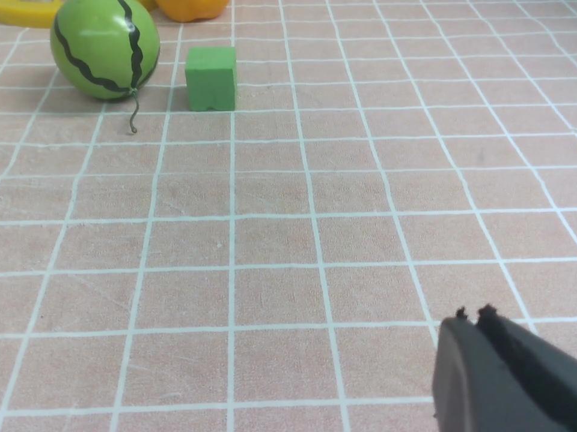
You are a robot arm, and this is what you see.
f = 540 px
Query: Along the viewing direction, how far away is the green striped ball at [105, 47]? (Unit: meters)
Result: 0.377 m or so.
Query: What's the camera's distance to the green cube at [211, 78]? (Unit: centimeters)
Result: 39.7 cm.
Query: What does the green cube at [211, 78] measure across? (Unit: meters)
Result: About 0.036 m.
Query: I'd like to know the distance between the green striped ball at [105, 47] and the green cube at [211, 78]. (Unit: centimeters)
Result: I get 7.5 cm.
